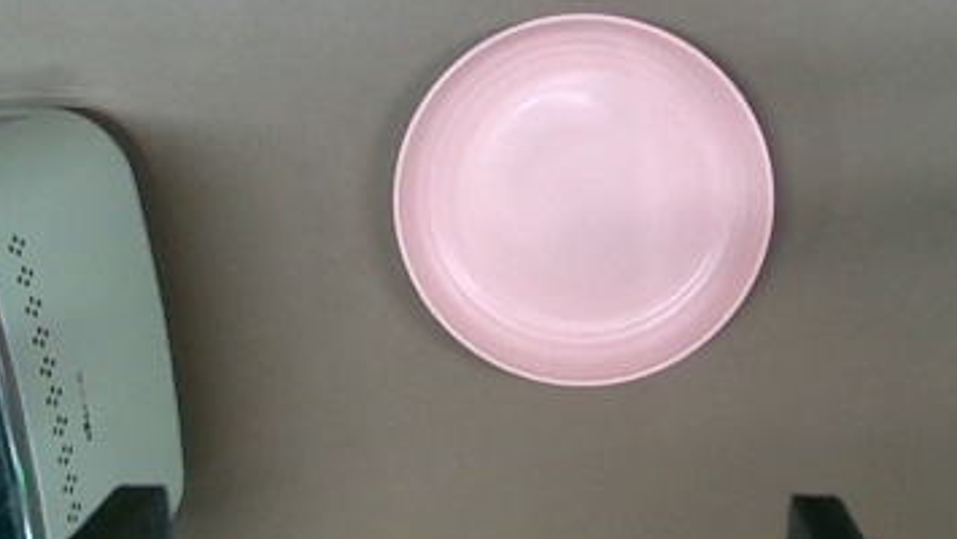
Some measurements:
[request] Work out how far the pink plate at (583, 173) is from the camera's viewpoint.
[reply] 56.3 cm
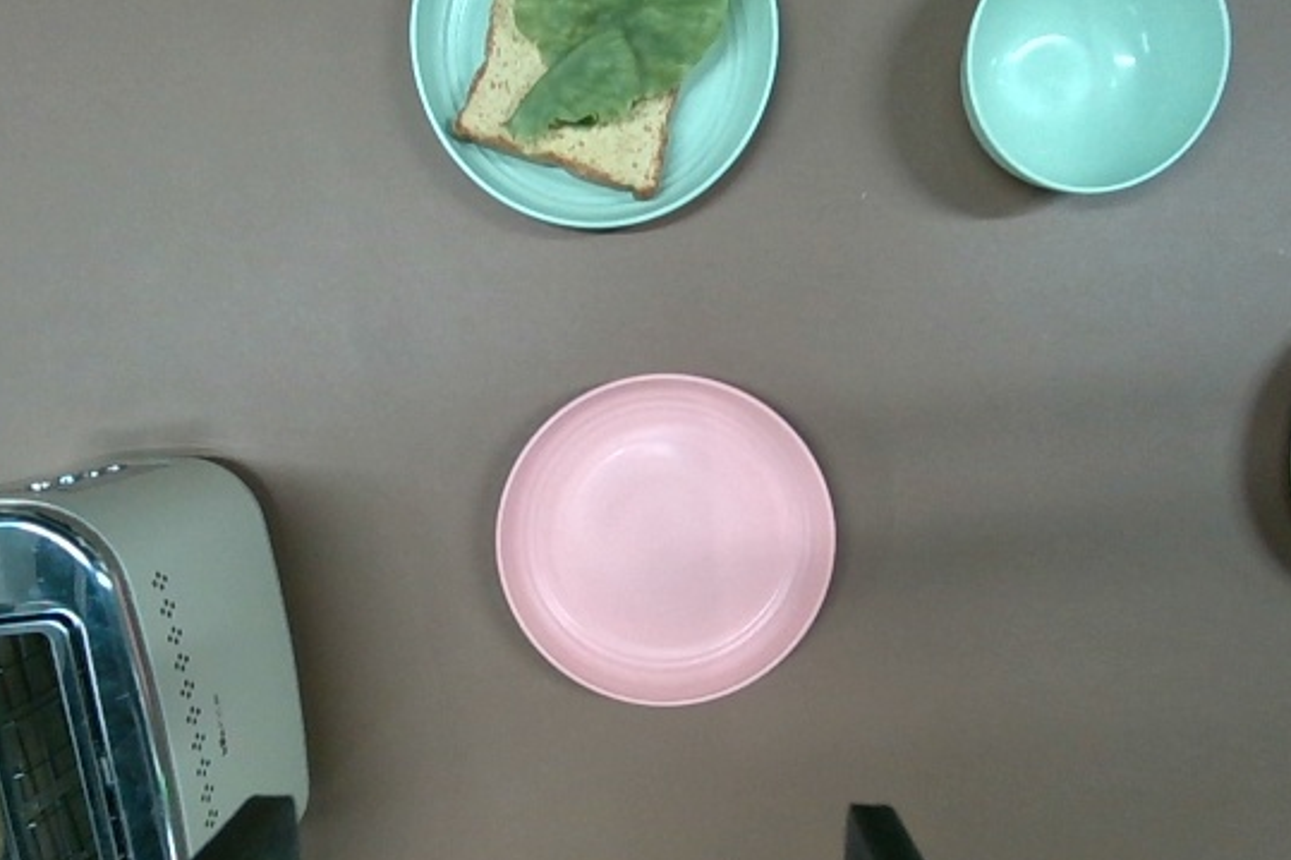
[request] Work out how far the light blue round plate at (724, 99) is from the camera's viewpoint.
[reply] 51.3 cm
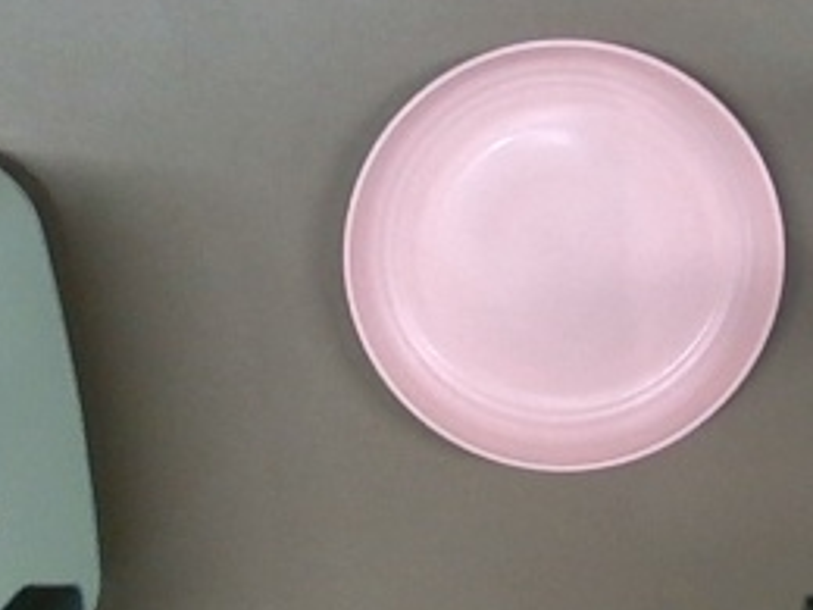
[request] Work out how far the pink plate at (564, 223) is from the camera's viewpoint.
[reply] 56.3 cm
